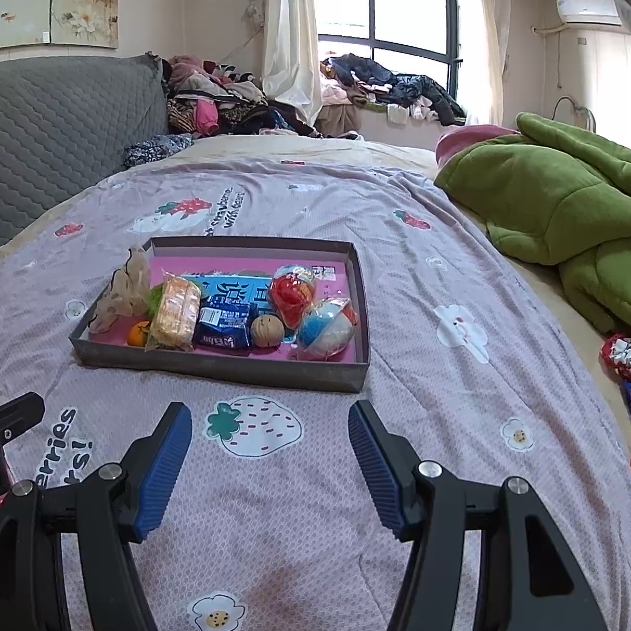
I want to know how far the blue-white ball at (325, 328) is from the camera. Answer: The distance from the camera to the blue-white ball at (325, 328) is 26.5 cm.
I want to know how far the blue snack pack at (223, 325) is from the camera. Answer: The distance from the camera to the blue snack pack at (223, 325) is 30.2 cm.
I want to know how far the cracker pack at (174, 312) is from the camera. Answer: The distance from the camera to the cracker pack at (174, 312) is 28.1 cm.
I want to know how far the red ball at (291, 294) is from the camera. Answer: The distance from the camera to the red ball at (291, 294) is 30.8 cm.
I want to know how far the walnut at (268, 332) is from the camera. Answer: The distance from the camera to the walnut at (268, 332) is 29.8 cm.
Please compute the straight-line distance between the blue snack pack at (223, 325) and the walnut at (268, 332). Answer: The real-world distance between the blue snack pack at (223, 325) and the walnut at (268, 332) is approximately 4.3 cm.
